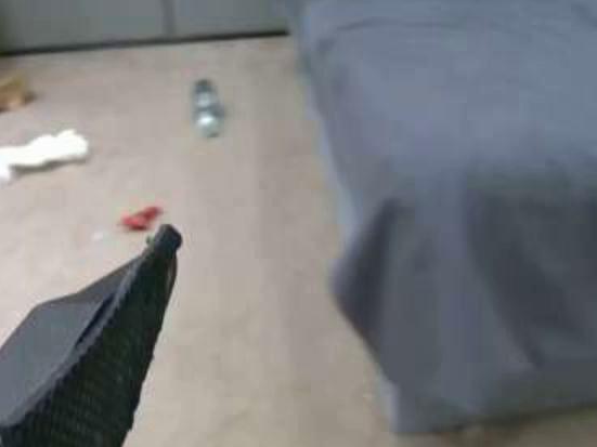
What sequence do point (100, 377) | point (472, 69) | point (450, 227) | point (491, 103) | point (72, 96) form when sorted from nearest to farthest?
1. point (100, 377)
2. point (450, 227)
3. point (491, 103)
4. point (472, 69)
5. point (72, 96)

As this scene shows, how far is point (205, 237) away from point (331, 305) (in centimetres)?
29.1

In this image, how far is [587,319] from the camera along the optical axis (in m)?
0.526

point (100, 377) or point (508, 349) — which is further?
point (508, 349)

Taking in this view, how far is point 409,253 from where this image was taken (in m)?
0.491

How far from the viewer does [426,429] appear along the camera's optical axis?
2.025ft

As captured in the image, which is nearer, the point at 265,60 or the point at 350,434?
the point at 350,434

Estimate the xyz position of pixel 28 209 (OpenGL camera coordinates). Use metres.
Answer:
(-0.527, 0.018, -1.114)

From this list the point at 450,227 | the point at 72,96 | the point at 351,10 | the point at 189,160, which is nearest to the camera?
the point at 450,227

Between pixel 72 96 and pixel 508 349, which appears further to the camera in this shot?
pixel 72 96

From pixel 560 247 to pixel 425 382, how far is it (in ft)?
0.557

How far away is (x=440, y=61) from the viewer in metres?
0.648

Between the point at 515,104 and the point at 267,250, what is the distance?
511 millimetres

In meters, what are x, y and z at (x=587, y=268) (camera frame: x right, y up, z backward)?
(0.293, -0.034, -0.503)

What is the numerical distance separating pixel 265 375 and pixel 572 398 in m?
0.395

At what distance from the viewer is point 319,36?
2.523 feet

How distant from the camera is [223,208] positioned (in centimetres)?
106.7

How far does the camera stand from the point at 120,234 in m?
1.023

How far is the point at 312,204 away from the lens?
1.060m

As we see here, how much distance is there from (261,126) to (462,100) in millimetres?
857

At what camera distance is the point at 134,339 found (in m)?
0.103

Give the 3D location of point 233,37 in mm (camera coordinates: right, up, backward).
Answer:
(-221, 488, -1930)

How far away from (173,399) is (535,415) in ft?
1.521
